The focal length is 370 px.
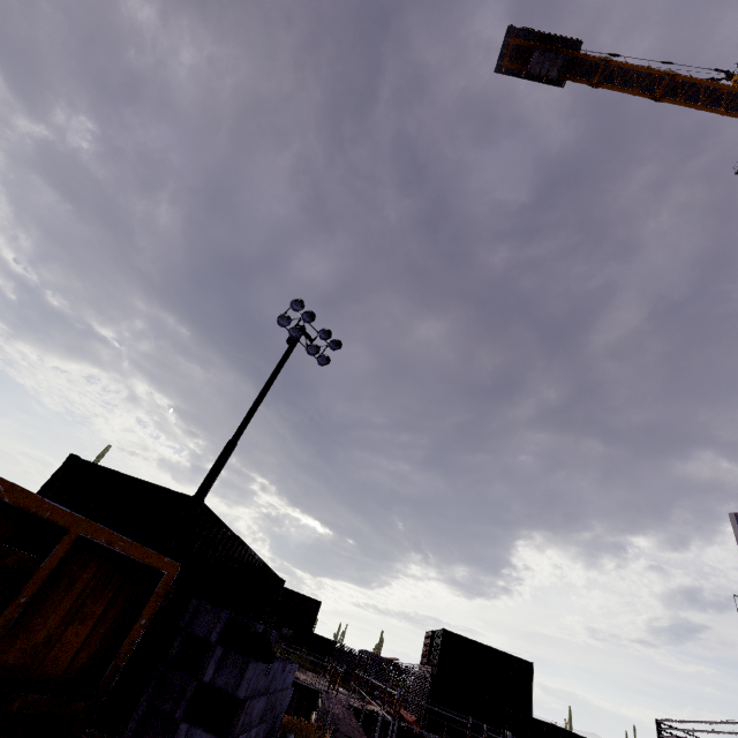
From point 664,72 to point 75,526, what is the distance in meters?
47.7

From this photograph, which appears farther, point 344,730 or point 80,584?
point 344,730

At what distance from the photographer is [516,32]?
108ft

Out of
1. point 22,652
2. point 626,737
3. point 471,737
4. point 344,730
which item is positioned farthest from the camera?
point 626,737

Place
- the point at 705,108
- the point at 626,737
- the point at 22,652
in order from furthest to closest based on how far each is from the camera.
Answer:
the point at 626,737 > the point at 705,108 > the point at 22,652

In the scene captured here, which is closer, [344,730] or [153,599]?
[153,599]

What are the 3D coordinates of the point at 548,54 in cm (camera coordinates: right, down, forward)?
(1555, -2725, 3200)

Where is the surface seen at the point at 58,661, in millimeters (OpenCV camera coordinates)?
(-2244, 2110, 2664)

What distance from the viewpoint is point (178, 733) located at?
14.1 feet

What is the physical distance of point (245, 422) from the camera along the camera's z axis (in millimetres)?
12719

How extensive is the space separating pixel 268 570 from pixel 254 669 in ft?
13.6

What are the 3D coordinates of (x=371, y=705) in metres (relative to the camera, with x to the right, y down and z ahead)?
(0.17, 19.46, 21.36)

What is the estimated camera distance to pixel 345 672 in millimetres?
34281

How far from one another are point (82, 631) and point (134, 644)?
1.46 feet

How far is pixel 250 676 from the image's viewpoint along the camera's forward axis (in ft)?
15.4

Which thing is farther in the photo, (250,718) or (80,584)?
(250,718)

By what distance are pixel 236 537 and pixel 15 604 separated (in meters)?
4.61

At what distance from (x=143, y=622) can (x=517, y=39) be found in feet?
152

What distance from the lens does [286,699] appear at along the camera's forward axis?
7277 mm

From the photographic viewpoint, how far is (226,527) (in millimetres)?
6324

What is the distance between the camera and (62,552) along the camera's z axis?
2664 millimetres

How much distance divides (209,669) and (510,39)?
46.2 metres

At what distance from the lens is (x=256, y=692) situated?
5.12m
